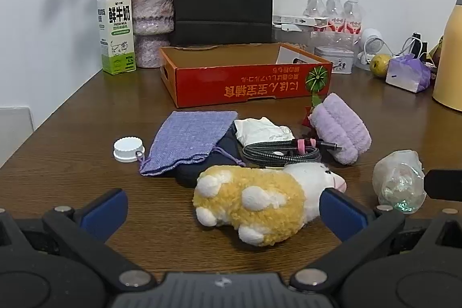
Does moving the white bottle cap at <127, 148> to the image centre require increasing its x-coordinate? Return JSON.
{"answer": "yes"}
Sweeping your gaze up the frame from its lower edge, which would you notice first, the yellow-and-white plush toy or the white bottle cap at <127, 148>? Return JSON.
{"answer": "the yellow-and-white plush toy"}
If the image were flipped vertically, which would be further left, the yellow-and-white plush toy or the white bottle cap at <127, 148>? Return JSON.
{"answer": "the white bottle cap"}
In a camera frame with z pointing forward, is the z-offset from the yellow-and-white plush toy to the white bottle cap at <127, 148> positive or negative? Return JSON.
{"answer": "positive"}
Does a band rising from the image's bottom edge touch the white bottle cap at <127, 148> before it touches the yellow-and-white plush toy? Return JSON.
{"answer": "no"}
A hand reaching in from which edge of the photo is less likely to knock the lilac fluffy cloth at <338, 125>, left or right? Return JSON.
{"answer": "left"}
